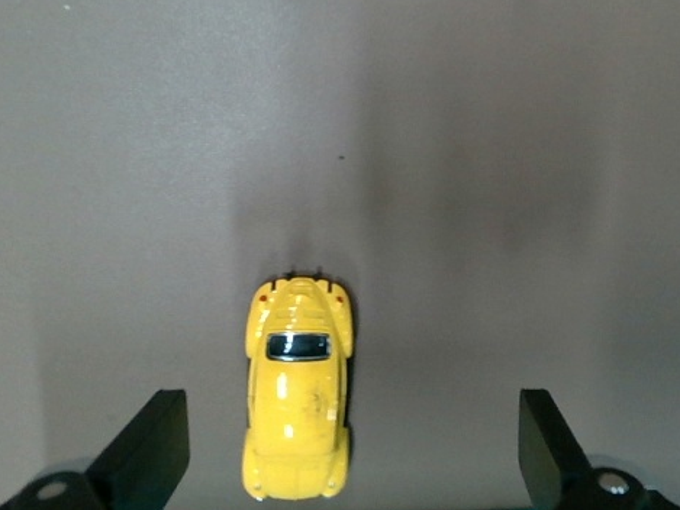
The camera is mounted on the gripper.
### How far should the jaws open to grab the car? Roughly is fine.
0.04 m

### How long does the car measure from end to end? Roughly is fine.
0.10 m

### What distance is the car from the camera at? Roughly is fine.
0.23 m

